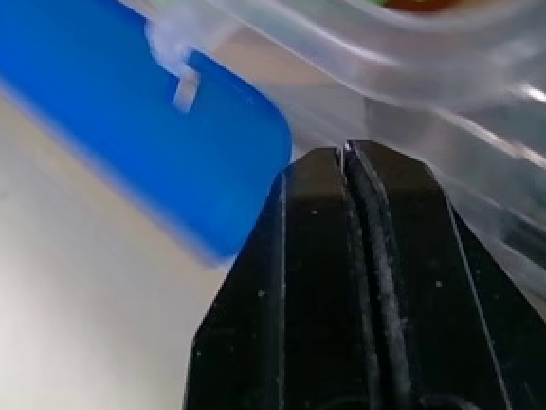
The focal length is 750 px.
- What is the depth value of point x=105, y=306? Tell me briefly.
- Along the camera's viewing axis, point x=105, y=306 is 19.0 centimeters out.
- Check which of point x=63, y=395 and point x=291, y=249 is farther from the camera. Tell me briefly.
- Of point x=63, y=395 and point x=291, y=249, the more distant from the viewpoint is point x=63, y=395.
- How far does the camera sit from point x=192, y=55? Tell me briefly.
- From the viewpoint of this photo, point x=192, y=55 is 12.1 centimeters away.
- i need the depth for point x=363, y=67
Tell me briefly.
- Along the camera's viewing axis, point x=363, y=67 is 9.9 centimeters out.
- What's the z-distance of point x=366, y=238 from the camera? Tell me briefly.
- Measured from the camera, point x=366, y=238 is 7.4 centimeters away.
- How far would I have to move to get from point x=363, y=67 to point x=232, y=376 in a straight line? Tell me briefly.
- In the real scene, point x=363, y=67 and point x=232, y=376 are separated by 5.1 centimeters, point to point.
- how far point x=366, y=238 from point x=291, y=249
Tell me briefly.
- Measured in 3D, the distance from point x=366, y=238 to point x=291, y=249 is 0.8 centimeters.
